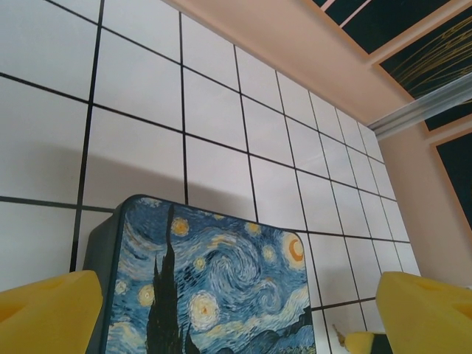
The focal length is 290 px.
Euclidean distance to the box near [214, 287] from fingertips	10.9 cm
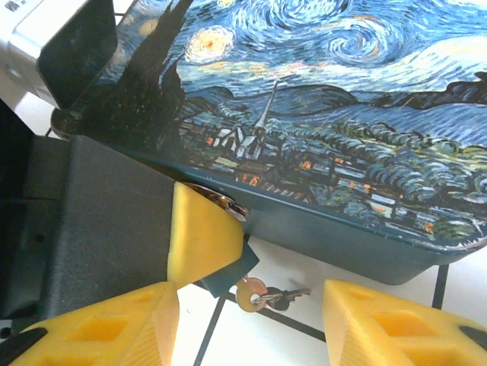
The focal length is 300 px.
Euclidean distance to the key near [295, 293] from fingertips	7.3 cm
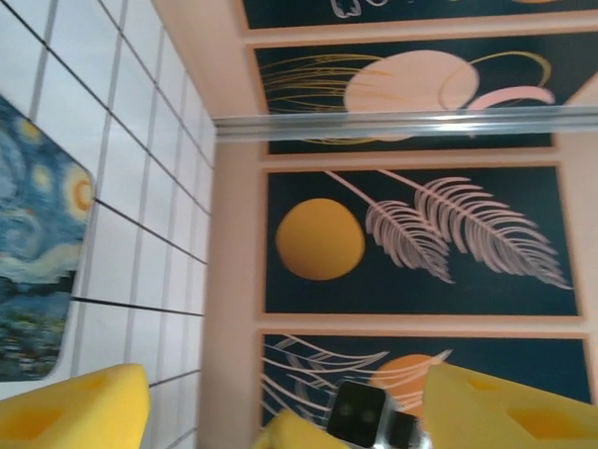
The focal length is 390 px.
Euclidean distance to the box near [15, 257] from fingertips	16.7 cm
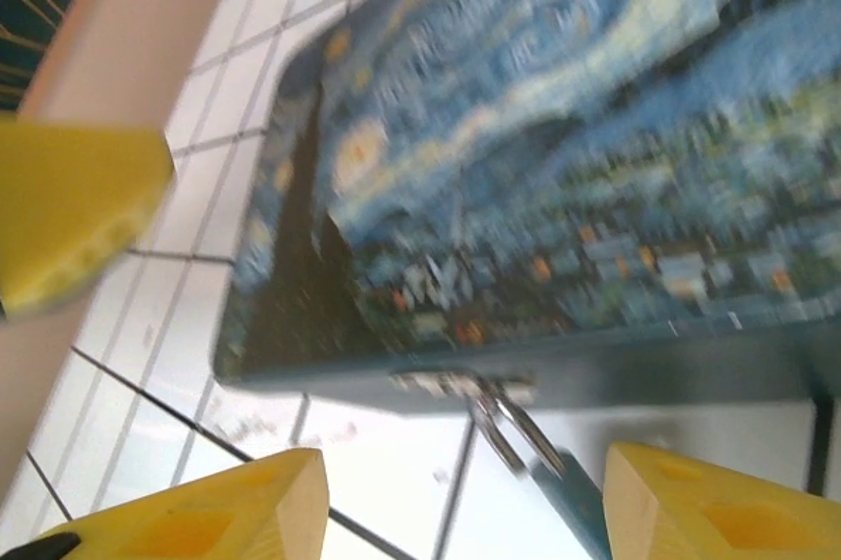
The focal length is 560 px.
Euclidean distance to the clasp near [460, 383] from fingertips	2.7 cm
